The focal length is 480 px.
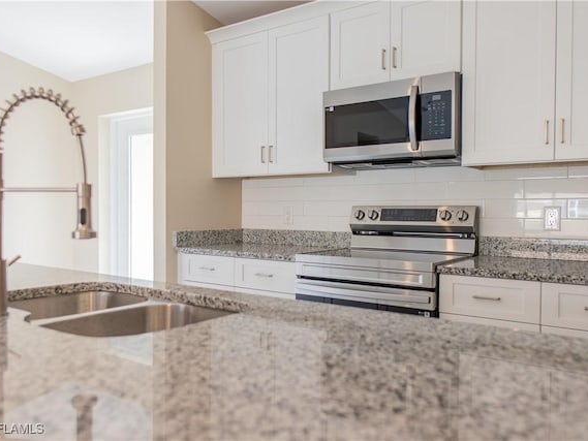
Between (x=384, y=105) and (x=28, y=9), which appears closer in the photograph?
(x=384, y=105)

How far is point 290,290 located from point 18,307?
1513 mm

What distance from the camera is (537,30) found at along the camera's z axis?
2165 millimetres

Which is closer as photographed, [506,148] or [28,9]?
[506,148]

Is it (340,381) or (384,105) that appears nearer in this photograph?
(340,381)

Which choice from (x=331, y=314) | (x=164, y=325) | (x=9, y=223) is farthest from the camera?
(x=9, y=223)

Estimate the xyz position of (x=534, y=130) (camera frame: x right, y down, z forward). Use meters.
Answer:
(1.11, -0.41, 2.18)

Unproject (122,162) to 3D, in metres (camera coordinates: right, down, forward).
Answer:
(-1.60, -0.54, 4.49)

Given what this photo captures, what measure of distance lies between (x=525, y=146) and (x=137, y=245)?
342 centimetres

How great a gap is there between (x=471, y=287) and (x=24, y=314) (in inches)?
65.2

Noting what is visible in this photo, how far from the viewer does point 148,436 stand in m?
0.47

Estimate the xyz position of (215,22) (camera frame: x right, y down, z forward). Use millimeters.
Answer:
(-563, -1425, 3439)

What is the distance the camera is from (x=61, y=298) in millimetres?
1429

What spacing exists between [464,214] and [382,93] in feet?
2.57

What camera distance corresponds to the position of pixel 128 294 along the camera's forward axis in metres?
1.42

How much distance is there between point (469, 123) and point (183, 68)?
1863mm

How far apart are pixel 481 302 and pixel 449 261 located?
0.26 meters

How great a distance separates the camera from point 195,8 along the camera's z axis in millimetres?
3257

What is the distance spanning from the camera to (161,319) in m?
1.25

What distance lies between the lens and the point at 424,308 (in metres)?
2.09

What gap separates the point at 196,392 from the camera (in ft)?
1.91

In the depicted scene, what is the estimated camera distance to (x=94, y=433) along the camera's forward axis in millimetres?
484

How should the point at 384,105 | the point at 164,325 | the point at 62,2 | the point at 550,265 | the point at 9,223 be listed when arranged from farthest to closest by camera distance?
the point at 9,223 > the point at 62,2 > the point at 384,105 > the point at 550,265 > the point at 164,325
